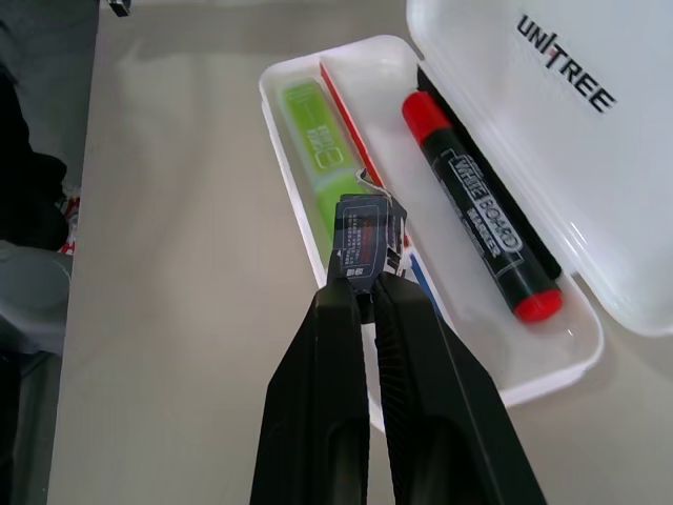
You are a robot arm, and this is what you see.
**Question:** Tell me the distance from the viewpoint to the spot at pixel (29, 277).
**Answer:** 31.4 cm.

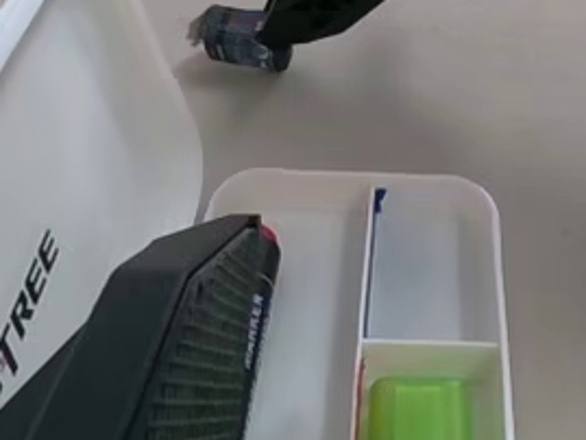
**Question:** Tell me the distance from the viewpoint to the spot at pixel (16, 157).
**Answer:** 17.7 cm.

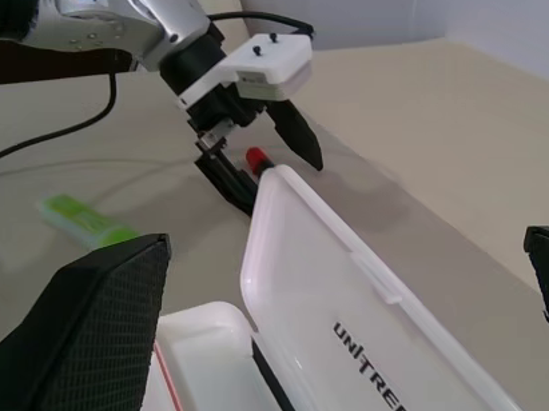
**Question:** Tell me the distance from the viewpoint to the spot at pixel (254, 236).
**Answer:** 25.9 cm.

